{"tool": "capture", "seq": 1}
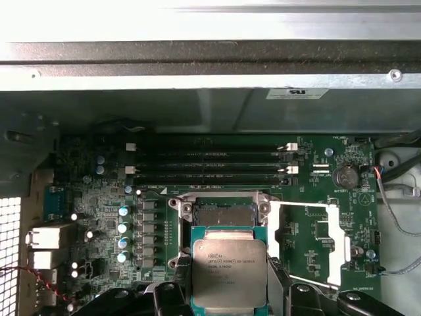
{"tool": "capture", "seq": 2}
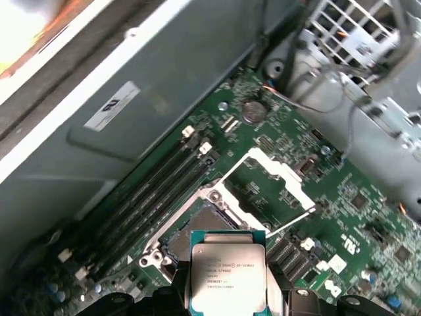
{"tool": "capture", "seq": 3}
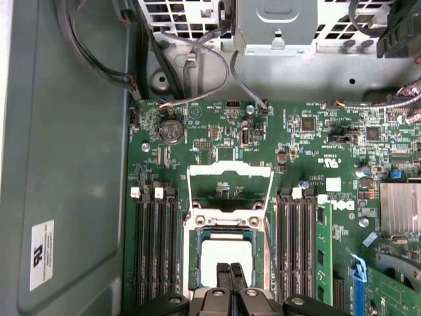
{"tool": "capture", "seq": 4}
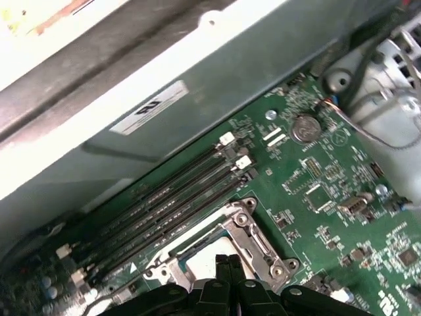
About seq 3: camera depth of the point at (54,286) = 0.14 m.
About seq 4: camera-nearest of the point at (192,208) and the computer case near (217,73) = The computer case near (217,73).
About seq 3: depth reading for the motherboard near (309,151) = 0.23 m.
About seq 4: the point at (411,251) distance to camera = 0.19 m.
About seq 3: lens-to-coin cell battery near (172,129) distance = 0.23 m.
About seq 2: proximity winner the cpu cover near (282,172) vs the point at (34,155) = The point at (34,155).
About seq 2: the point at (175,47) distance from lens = 0.13 m.
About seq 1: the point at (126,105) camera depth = 0.17 m.
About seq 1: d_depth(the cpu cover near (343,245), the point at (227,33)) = 0.09 m.
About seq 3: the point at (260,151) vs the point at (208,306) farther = The point at (260,151).
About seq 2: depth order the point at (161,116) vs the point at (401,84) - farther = The point at (161,116).
